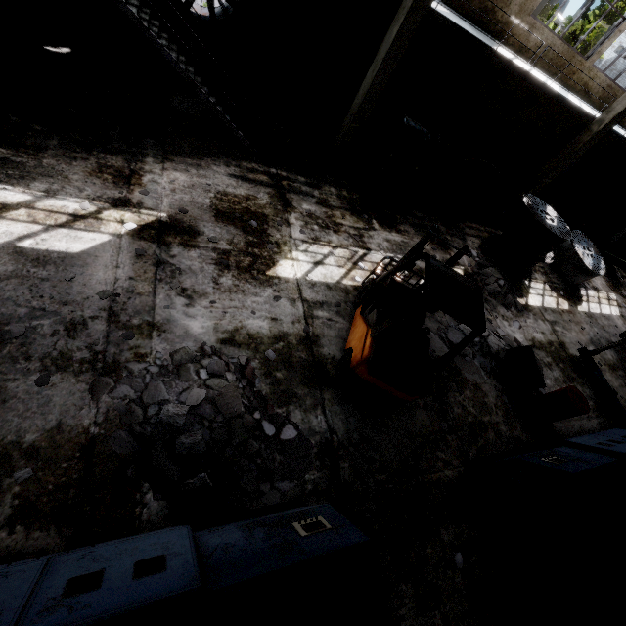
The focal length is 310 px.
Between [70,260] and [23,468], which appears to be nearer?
[23,468]

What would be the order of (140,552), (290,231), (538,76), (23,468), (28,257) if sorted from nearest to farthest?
(140,552)
(23,468)
(28,257)
(290,231)
(538,76)

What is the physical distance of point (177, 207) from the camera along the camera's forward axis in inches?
251

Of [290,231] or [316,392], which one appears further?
[290,231]

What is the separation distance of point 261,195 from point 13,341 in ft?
18.2

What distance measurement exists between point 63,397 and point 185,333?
172cm

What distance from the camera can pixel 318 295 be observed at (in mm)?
6699

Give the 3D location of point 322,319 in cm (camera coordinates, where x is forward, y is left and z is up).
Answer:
(640, -19, -13)

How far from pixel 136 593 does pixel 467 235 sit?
12.3 metres

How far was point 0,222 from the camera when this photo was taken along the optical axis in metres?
4.77

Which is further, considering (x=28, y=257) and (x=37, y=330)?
(x=28, y=257)

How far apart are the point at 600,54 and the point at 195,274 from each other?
17225mm

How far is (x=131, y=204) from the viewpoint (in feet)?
19.5

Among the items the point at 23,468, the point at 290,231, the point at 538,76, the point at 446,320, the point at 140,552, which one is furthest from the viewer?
the point at 538,76

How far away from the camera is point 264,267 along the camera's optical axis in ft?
21.3

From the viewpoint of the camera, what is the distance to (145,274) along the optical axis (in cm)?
531

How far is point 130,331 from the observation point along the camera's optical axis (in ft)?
15.4

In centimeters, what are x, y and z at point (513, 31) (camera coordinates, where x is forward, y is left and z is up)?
(1080, -690, 970)

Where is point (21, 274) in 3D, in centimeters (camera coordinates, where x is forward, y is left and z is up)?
(451, 421, 56)

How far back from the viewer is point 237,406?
441cm

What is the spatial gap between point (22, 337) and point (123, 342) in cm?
116

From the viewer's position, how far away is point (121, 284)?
5051 millimetres

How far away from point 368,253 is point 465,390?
4.02 m
